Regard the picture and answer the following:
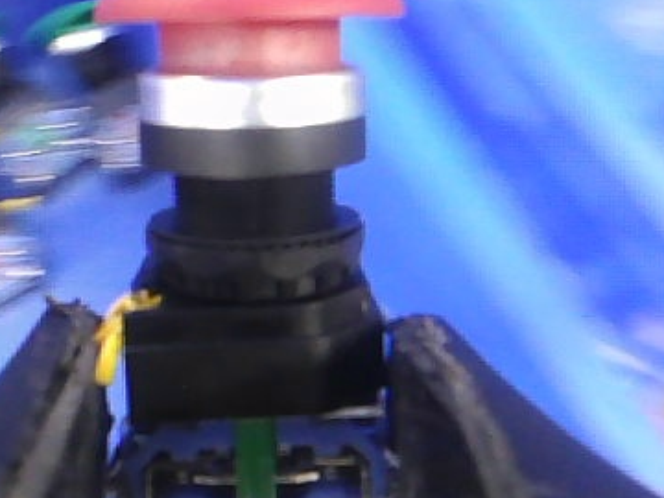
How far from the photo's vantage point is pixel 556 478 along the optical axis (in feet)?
0.266

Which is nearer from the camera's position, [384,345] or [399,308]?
[384,345]

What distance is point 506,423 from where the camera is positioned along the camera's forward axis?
9.1 centimetres

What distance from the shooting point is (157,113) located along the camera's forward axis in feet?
0.351

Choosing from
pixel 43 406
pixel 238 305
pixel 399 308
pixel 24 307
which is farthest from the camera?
pixel 24 307

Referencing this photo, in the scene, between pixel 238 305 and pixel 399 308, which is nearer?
pixel 238 305

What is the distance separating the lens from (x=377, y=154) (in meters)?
0.255

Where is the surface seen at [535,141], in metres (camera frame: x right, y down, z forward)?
(0.063, -0.034, 0.287)

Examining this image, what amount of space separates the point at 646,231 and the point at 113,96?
0.210 metres

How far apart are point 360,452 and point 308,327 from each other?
0.018 metres

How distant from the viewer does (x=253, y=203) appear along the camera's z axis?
0.108 metres

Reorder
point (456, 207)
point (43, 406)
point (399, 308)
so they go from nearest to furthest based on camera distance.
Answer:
point (43, 406) → point (456, 207) → point (399, 308)

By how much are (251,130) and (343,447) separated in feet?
0.135

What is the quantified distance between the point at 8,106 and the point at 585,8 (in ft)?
0.956

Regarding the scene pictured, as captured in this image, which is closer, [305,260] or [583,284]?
[305,260]

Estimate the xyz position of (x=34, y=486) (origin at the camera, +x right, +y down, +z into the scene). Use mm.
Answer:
(-27, 21, 82)

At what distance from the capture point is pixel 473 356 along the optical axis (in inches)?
4.12

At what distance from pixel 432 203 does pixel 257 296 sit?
14.0 cm

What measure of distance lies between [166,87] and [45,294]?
0.930 ft

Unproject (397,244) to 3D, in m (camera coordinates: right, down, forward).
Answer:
(0.019, -0.002, 0.276)

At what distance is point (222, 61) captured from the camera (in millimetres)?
104

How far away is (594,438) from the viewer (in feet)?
0.777

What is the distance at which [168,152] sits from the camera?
0.353ft
